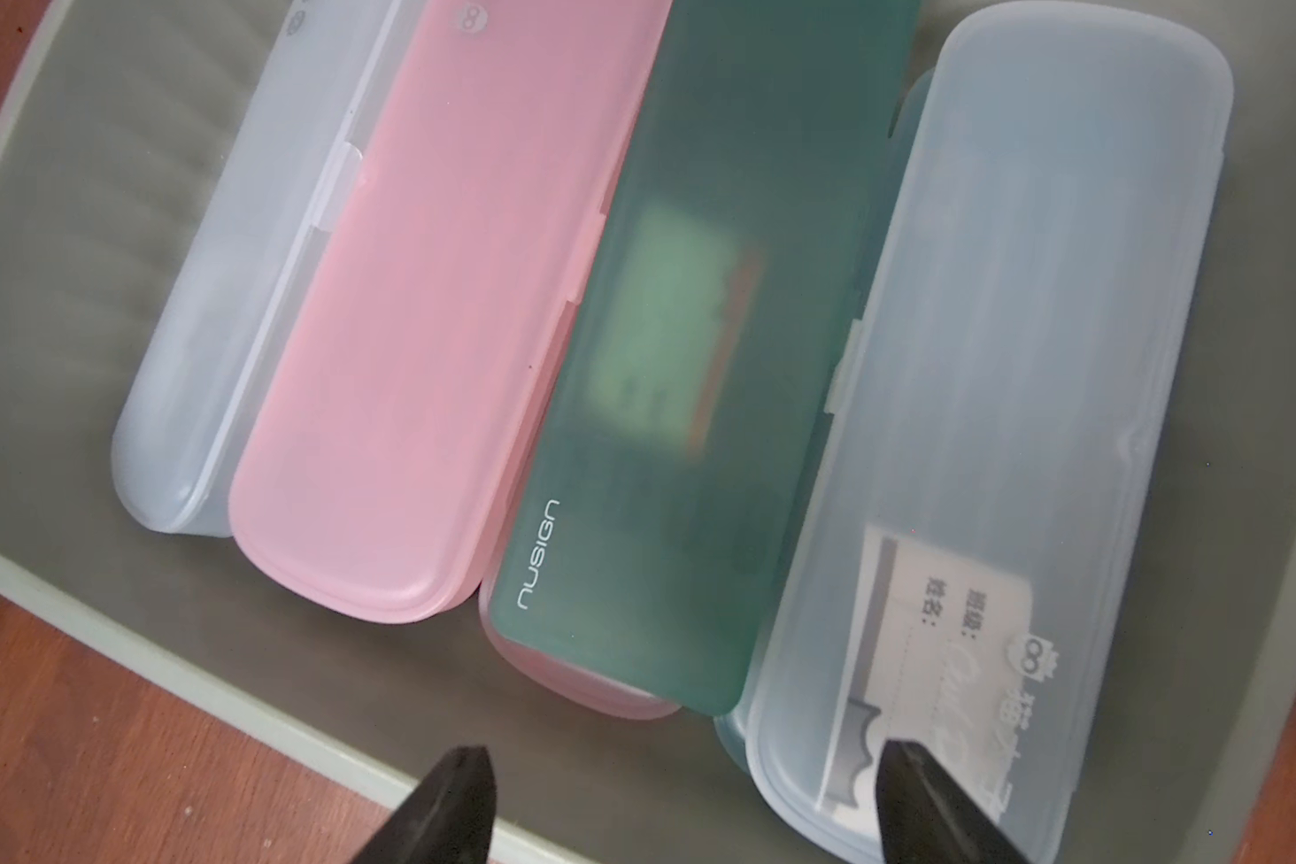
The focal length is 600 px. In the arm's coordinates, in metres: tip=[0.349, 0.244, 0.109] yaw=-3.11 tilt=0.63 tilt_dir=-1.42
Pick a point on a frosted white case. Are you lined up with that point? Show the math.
Frosted white case: at (236, 243)
Where the gripper would land, going straight down: (717, 702)
Error right in the image ~ -0.153 m
Error up in the image ~ 0.123 m
Image right, in the arm's axes = (cos(yaw), sin(yaw)) = (cos(-3.11), sin(-3.11)) = (-1.000, -0.032)
Image up, in the arm's axes = (-sin(yaw), cos(yaw)) = (0.032, -1.000)
Move = error right * image right + error up * image up = -0.153 * (-1.000, -0.032) + 0.123 * (0.032, -1.000) = (0.157, -0.118) m
New position = tip + move = (0.349, 0.244) + (0.157, -0.118) = (0.506, 0.126) m
Distance to move = sqrt(0.157**2 + (-0.118)**2) = 0.196 m
Lined up (within 0.02 m)? 0.196 >= 0.02, so no
